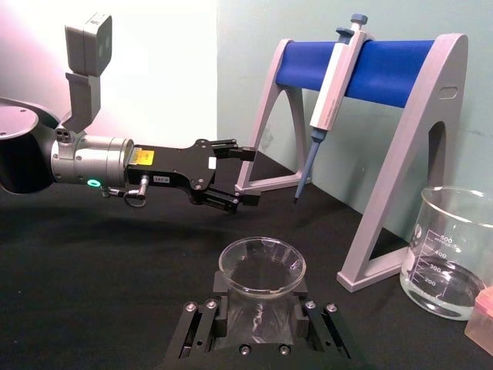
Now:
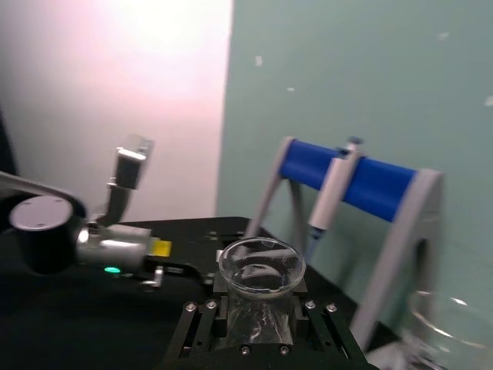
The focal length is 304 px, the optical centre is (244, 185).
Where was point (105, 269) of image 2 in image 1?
[88, 183]
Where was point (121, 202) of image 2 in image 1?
[85, 96]
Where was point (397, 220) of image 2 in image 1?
[410, 104]
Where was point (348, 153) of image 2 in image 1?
[350, 34]
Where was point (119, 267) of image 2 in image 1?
[100, 180]
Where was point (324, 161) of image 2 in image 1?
[325, 58]
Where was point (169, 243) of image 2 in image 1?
[153, 151]
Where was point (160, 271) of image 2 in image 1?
[145, 181]
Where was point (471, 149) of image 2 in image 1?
out of view
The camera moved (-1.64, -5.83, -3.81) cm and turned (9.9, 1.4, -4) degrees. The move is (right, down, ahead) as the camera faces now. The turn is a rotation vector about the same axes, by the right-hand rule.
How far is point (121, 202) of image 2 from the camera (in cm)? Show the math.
In image 1: (85, 96)
Lens distortion: small
Without the rotation = (85, 96) rotated by (-9.9, -1.4, 4) degrees = (86, 139)
Parallax in y = 139 - 202 = -63 px
Pixels from centre = 139 - 185 = -46 px
Depth = (focal length * move down - pixels from centre * move ahead) / parallax = (304 * (-5.83) - (-46) * (-3.81)) / (-63) = (-1772.32 - 175.26) / (-63) = -1947.58 / (-63) = 30.9 cm
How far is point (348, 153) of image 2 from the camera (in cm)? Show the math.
In image 1: (350, 34)
Lens distortion: small
Without the rotation = (350, 34) rotated by (-9.9, -1.4, 4) degrees = (343, 103)
Parallax in y = 103 - 153 = -50 px
Pixels from centre = 103 - 185 = -82 px
Depth = (focal length * move down - pixels from centre * move ahead) / parallax = (304 * (-5.83) - (-82) * (-3.81)) / (-50) = (-1772.32 - 312.42) / (-50) = -2084.74 / (-50) = 41.7 cm
